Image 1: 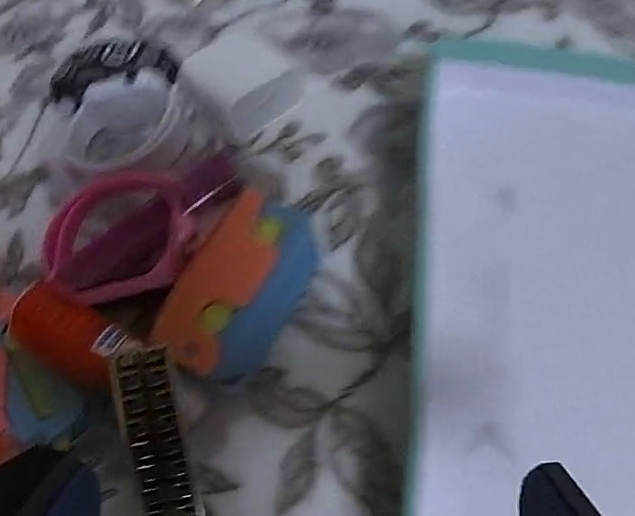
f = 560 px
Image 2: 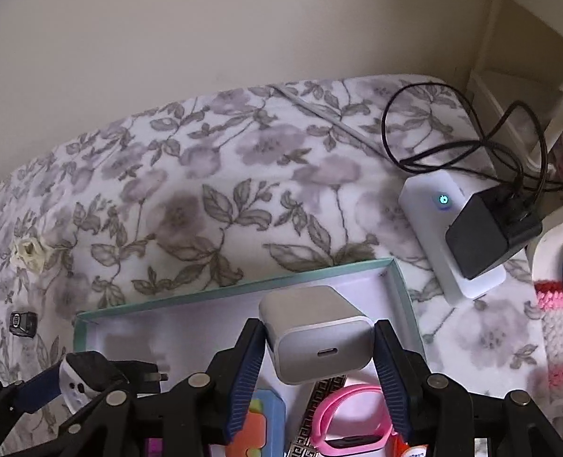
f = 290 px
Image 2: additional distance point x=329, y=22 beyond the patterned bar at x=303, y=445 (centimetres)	17
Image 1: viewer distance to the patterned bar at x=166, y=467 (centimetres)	16
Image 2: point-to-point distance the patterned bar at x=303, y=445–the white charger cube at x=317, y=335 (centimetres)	12
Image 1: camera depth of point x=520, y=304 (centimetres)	19
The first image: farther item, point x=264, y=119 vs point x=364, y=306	point x=264, y=119
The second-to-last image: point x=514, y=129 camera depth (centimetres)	23
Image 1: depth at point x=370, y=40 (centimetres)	27
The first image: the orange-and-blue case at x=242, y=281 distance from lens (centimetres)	19
